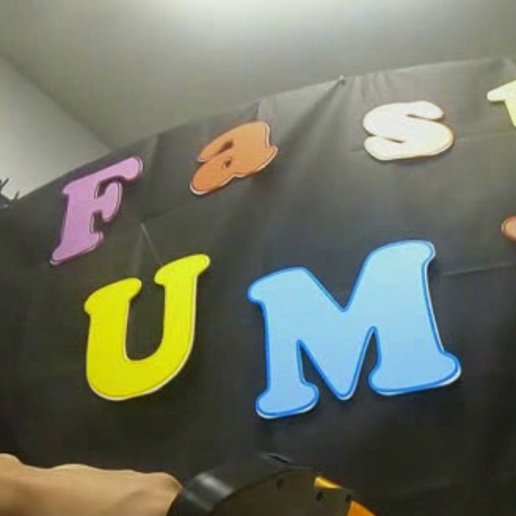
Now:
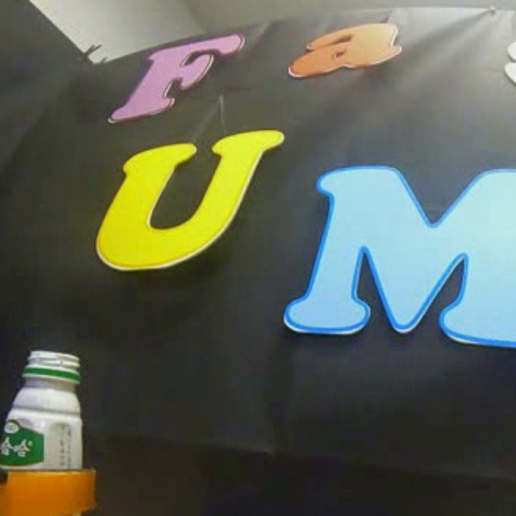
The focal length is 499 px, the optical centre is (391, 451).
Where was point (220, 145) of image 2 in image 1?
[159, 275]
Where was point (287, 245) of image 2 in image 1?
[241, 351]
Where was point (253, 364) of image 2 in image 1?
[243, 450]
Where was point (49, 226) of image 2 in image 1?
[37, 371]
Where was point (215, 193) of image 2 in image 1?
[171, 321]
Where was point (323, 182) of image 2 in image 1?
[252, 292]
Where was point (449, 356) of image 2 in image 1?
[383, 407]
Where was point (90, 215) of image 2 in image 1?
[72, 357]
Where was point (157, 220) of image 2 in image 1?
[132, 352]
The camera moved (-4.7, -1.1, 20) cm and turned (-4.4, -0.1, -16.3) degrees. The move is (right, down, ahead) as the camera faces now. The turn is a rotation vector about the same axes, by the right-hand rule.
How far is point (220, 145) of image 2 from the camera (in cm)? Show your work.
Match in image 1: (159, 275)
Lens distortion: too large to triangulate
Depth by eye ≈ 67.4 cm
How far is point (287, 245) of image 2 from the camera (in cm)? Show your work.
Match in image 1: (241, 351)
Lens distortion: too large to triangulate
Depth by eye ≈ 62.9 cm
